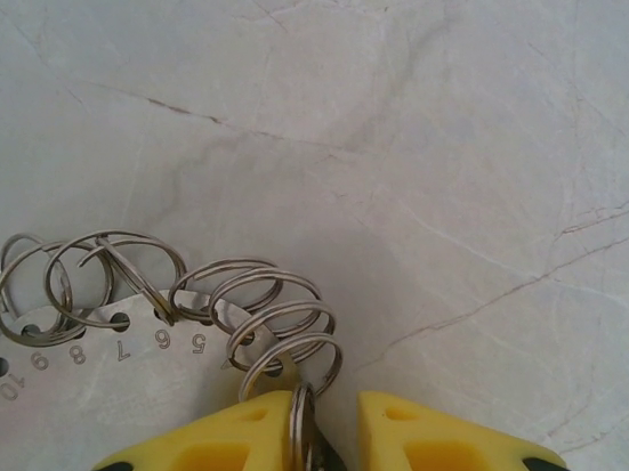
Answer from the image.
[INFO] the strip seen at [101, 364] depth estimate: 3.8 inches.
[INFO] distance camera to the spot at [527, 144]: 4.0 inches.
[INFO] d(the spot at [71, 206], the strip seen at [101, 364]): 1.4 inches.
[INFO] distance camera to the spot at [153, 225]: 4.0 inches.
